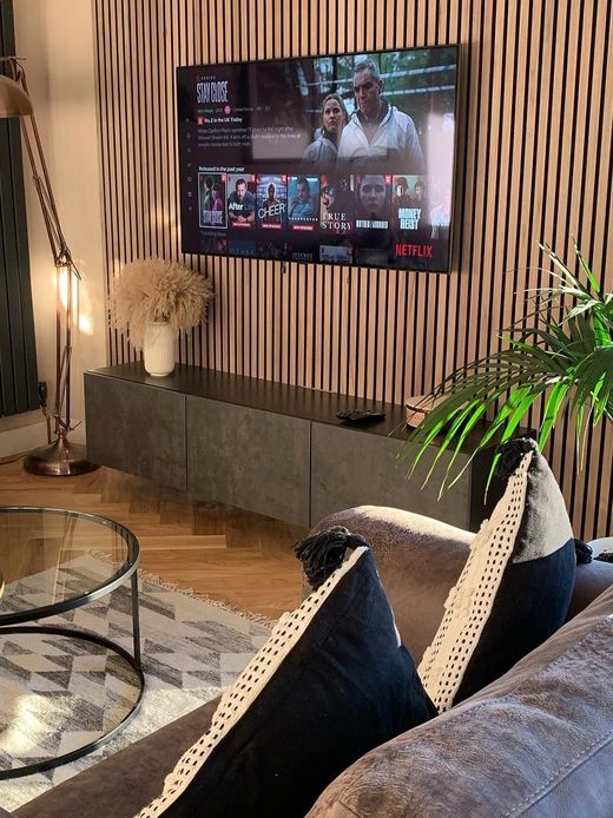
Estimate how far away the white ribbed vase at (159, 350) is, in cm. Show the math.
Edges: (160, 321), (157, 378)
Actual span across the view ~ 23.3 cm
Span in the image = sqrt((160 - 157)**2 + (378 - 321)**2) = 57 px
Focal length ~ 1110 px
Depth = focal length * actual span / span in the image = 1110 * 23.3 / 57 = 453.7 cm
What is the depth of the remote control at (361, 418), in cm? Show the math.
Edges: (336, 419), (385, 419)
Actual span across the view ~ 16.7 cm
Span in the image = 385 - 336 = 49 px
Depth = focal length * actual span / span in the image = 1110 * 16.7 / 49 = 378.3 cm
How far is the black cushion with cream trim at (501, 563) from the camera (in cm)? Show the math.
Edges: (549, 468), (438, 713)
Actual span across the view ~ 37.4 cm
Span in the image = sqrt((549 - 438)**2 + (713 - 468)**2) = 269 px
Depth = focal length * actual span / span in the image = 1110 * 37.4 / 269 = 154.3 cm
